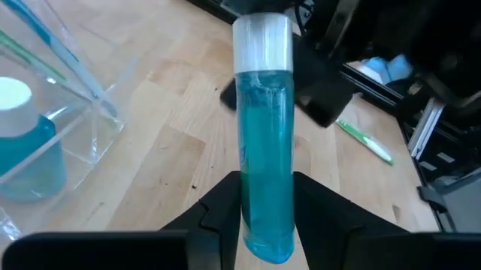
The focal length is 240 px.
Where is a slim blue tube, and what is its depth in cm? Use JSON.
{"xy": [262, 128], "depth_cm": 8.2}
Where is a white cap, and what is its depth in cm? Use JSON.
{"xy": [261, 41], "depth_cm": 7.8}
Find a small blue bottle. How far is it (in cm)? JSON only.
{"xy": [22, 142], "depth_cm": 11.5}
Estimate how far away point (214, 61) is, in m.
0.357
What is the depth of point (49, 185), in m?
0.157
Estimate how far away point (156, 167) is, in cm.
22.4
